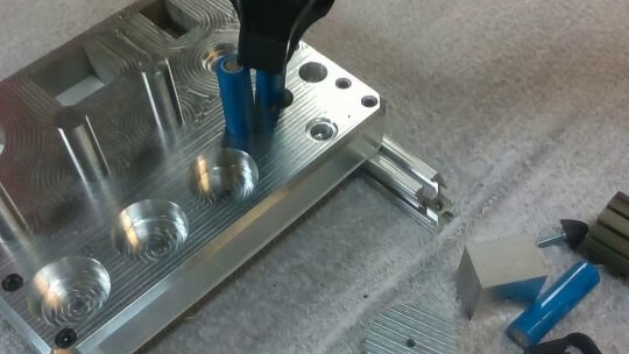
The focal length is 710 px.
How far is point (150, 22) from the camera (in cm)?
46.9
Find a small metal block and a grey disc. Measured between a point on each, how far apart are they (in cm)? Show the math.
Small metal block: at (497, 269), depth ≈ 39.9 cm
Grey disc: at (410, 344), depth ≈ 38.6 cm
Difference in the image plane ≈ 6.5 cm
Depth difference = 39.9 - 38.6 = 1.3 cm
Total distance = √(difference in the image plane² + depth difference²) = √(6.5² + 1.3²) = 6.6 cm
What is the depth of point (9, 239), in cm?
37.8
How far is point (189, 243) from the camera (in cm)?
38.1
